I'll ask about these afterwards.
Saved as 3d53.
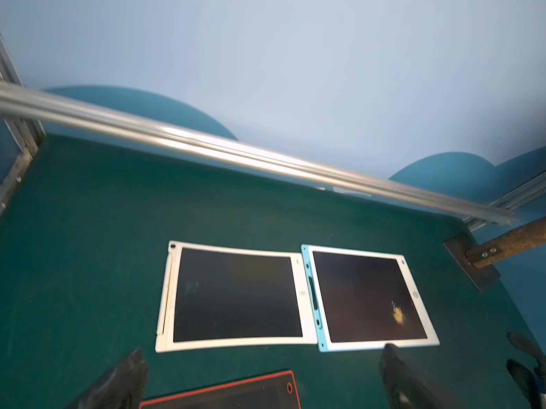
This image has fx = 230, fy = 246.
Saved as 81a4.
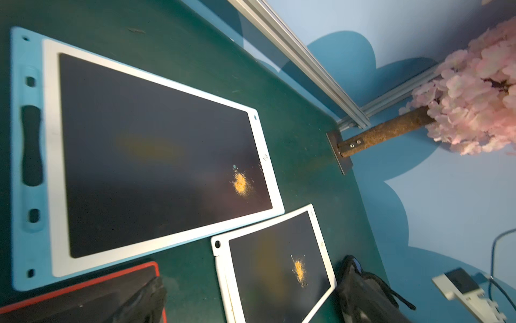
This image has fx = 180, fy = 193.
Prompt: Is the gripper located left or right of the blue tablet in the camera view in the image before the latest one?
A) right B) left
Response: B

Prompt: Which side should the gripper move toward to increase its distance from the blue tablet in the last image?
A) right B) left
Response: A

